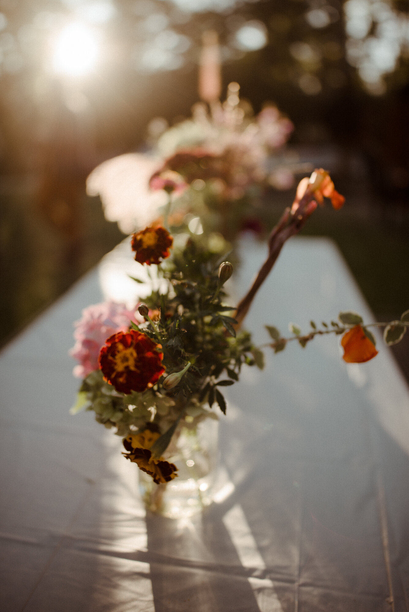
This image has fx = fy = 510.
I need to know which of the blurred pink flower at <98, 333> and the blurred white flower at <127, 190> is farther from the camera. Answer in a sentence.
Given the blurred pink flower at <98, 333> and the blurred white flower at <127, 190>, the farther one from the lens is the blurred white flower.
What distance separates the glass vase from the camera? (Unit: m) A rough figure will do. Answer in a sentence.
Looking through the camera, the glass vase is about 0.52 meters away.
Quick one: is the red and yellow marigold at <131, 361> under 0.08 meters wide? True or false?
true
